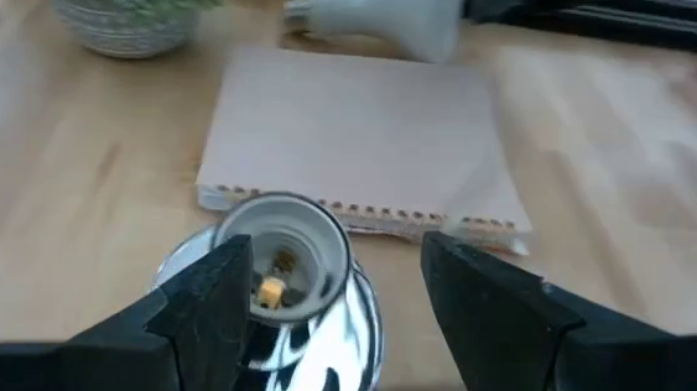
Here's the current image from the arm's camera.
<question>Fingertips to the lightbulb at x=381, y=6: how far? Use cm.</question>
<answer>22.3 cm.</answer>
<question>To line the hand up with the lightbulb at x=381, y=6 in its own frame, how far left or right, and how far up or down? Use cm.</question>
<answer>4.6 cm to the right, 7.7 cm up.</answer>
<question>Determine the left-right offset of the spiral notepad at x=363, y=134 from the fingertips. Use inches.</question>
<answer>1.1 in to the right.</answer>
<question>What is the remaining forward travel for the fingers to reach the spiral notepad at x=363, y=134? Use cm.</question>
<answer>14.5 cm.</answer>
